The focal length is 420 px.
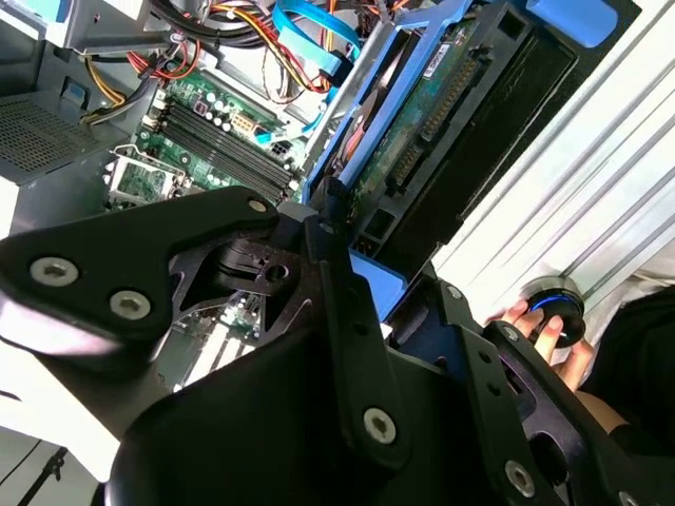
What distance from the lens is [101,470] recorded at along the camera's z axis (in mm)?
64

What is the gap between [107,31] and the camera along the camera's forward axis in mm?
265

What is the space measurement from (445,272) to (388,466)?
42.4 centimetres

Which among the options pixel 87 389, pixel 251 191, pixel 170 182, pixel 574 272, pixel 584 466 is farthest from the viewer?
pixel 574 272

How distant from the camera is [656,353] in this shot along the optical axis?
0.635 metres

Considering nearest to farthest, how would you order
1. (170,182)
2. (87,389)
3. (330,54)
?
(87,389) → (330,54) → (170,182)

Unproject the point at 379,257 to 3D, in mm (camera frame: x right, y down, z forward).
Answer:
(14, 2, 133)

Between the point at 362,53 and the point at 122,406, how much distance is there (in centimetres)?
22.7

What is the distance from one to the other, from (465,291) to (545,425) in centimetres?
39.0

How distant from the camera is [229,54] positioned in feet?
1.229

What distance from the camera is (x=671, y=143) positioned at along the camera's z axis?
38.4 cm

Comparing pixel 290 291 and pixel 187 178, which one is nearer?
pixel 290 291

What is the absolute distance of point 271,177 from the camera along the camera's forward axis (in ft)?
1.340

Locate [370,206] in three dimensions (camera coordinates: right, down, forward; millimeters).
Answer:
(11, -14, 129)

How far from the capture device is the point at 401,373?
88 mm

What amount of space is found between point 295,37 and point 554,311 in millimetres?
376

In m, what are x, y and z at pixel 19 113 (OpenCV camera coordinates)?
(-0.265, -0.115, 0.345)

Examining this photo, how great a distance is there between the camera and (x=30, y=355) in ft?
0.206

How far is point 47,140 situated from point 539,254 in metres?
0.479

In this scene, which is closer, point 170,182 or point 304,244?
point 304,244

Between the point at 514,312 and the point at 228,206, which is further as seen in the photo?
the point at 514,312

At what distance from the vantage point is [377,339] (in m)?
0.084

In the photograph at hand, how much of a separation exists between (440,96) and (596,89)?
1.120ft
